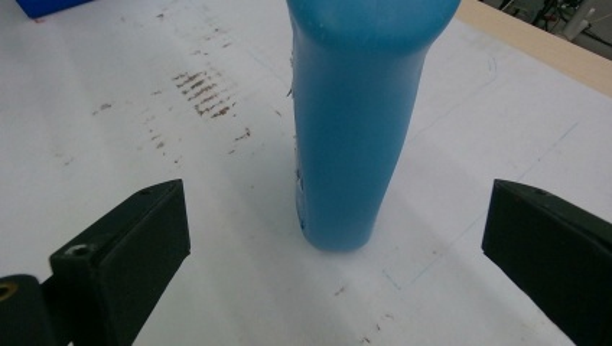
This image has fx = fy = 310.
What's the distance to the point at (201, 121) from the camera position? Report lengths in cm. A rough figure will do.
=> 26 cm
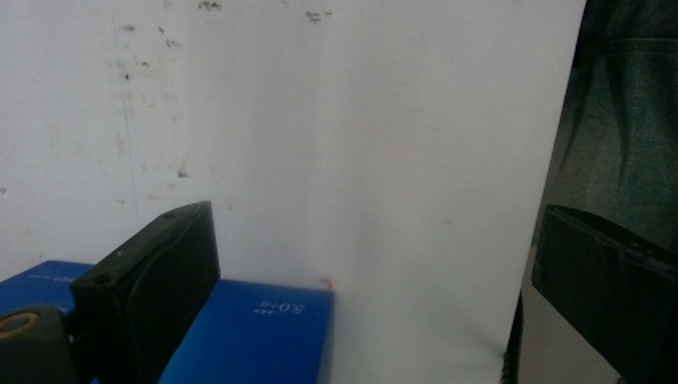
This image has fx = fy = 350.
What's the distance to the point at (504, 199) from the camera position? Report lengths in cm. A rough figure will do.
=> 24 cm
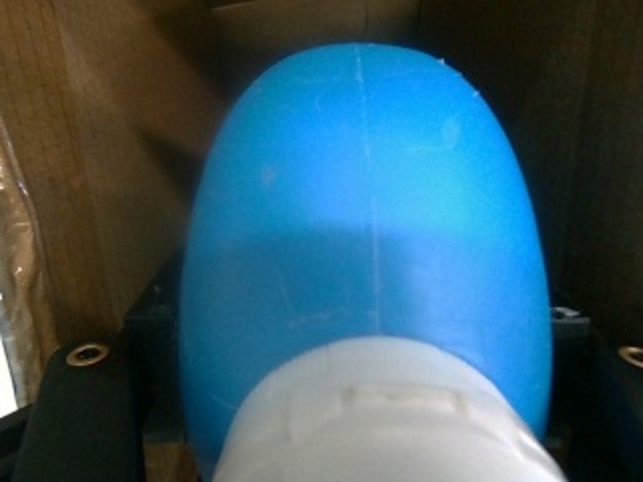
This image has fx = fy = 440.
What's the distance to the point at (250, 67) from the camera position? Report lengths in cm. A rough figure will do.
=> 19 cm
